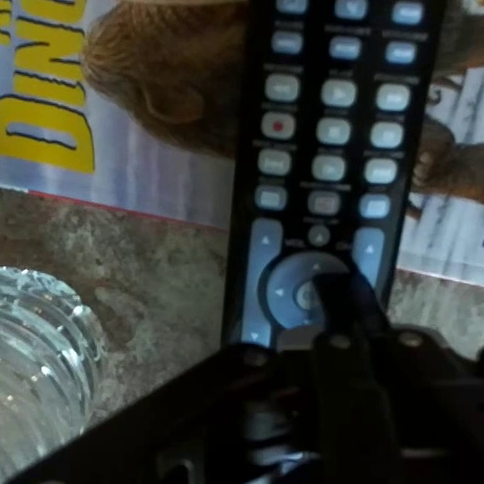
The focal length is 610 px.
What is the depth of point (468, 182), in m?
0.19
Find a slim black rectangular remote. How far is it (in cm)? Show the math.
Location: (330, 147)
Endpoints: (239, 128), (417, 145)
Size in the image = sqrt((417 - 239)^2 + (145 - 128)^2) = 179 px
Real size: about 4.7 cm
Distance = focal length * real size / size in the image = 610 * 4.7 / 179 = 16.0 cm
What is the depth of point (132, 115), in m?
0.19
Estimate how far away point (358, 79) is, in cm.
15.8
